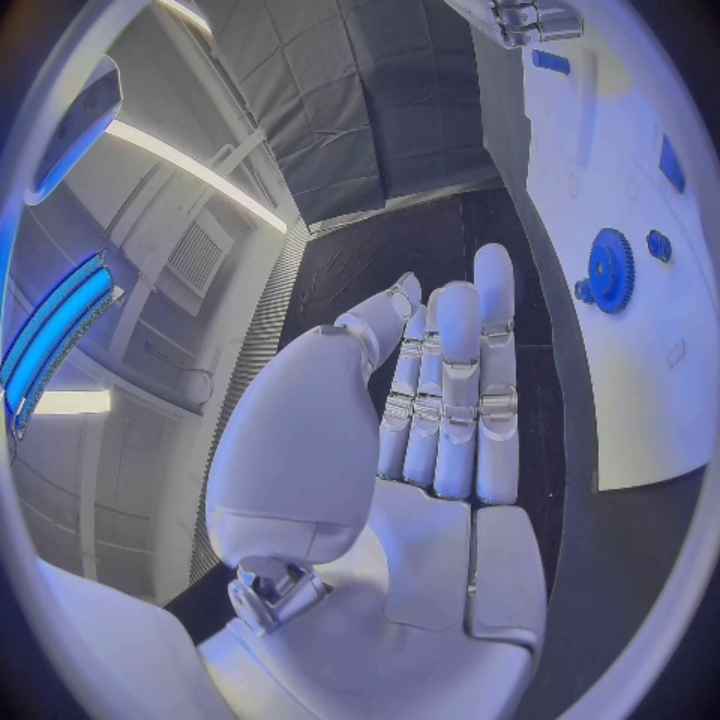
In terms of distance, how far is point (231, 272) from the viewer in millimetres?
1654

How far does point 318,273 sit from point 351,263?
0.245 m

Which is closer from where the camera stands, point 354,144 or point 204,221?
point 354,144

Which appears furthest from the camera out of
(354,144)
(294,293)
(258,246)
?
(258,246)

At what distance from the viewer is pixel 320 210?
1244 mm

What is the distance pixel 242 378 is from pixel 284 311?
0.480 metres

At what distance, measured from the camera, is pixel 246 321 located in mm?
1497

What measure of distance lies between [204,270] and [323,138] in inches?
53.69

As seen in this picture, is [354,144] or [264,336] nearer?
[354,144]

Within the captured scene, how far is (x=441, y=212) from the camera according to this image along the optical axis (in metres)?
0.920

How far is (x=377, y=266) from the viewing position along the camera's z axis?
99.6 cm

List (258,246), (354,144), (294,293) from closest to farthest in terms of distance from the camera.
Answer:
(354,144)
(294,293)
(258,246)

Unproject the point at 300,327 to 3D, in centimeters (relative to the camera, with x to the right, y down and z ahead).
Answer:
(-35.4, -15.7, 111.6)

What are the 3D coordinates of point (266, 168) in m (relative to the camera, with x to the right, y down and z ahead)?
(-1.275, -2.038, 2.037)

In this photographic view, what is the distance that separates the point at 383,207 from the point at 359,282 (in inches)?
19.51

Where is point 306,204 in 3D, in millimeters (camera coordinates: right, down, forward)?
(-391, -873, 1219)

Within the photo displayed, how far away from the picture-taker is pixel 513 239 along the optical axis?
0.697 m

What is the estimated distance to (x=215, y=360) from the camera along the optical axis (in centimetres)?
140.6

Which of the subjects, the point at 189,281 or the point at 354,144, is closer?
the point at 354,144

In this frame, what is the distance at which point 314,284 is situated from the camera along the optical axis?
3.919 feet

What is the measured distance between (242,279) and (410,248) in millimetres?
1572

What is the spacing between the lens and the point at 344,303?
1015 mm

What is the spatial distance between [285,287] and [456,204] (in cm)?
116.3
